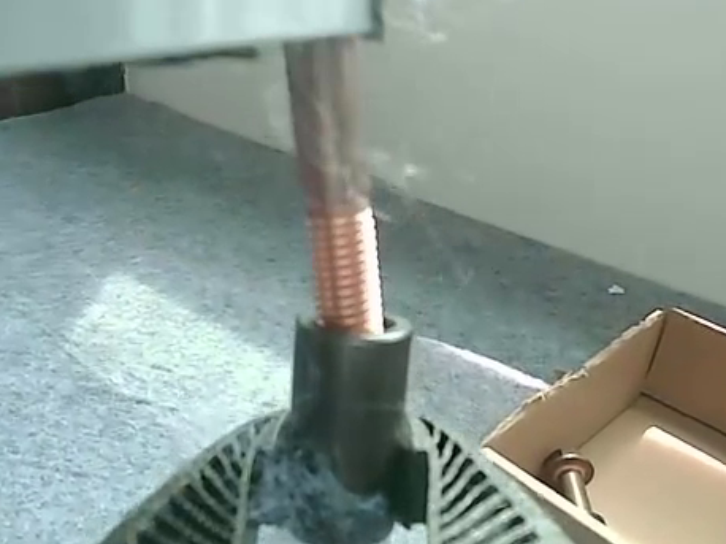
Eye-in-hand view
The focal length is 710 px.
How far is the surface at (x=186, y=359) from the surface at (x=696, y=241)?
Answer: Approx. 32.0 centimetres.
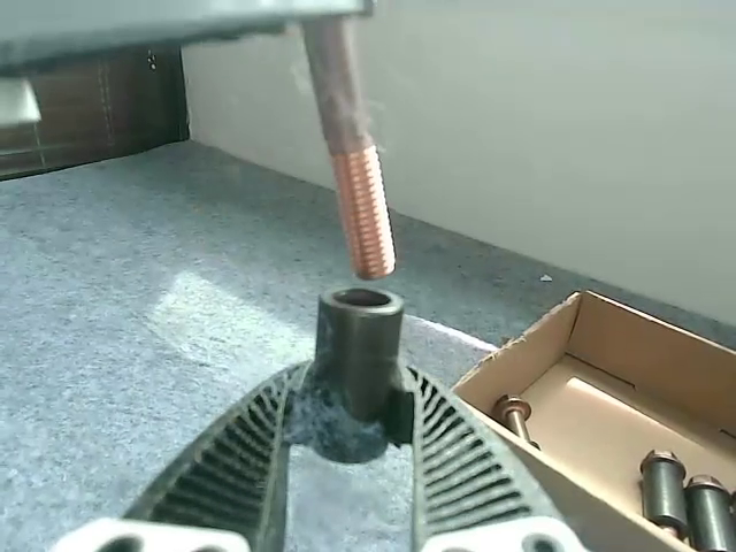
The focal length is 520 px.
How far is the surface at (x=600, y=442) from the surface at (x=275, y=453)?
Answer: Approx. 25.6 centimetres.
